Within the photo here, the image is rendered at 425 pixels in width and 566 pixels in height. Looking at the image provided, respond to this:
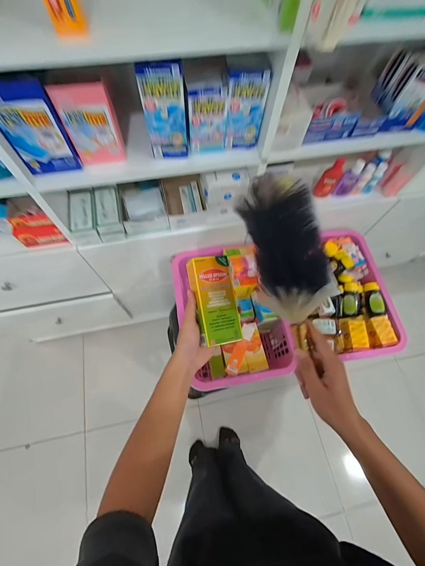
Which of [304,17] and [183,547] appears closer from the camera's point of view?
[304,17]

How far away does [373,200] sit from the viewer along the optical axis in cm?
83.6

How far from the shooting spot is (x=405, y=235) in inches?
55.04

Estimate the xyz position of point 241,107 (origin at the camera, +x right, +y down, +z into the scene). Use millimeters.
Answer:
(55, -334, 502)

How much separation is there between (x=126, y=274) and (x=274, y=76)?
27.07 inches

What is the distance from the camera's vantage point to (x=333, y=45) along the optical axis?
1.190 ft

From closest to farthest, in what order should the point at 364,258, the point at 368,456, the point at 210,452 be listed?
the point at 368,456 → the point at 364,258 → the point at 210,452

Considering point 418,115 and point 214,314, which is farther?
point 418,115

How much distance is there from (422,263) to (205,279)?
1.540 meters

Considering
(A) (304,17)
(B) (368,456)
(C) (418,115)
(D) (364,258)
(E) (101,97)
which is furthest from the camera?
(D) (364,258)

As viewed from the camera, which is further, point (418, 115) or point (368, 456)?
point (418, 115)

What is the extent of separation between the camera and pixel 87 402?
1186mm

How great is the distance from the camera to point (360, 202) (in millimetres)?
844

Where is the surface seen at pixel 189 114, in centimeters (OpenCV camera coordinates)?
(-4.2, -31.4, 49.0)

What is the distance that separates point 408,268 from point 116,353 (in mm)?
1663

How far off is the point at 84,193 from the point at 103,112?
0.934 ft

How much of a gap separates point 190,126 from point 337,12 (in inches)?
10.68

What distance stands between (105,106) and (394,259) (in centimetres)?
165.6

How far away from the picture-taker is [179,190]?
0.783 m

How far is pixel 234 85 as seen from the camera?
0.462 meters

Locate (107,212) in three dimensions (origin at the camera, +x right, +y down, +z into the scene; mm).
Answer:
(-273, -185, 686)

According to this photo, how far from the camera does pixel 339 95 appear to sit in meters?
0.602

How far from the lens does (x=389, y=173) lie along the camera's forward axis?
800mm
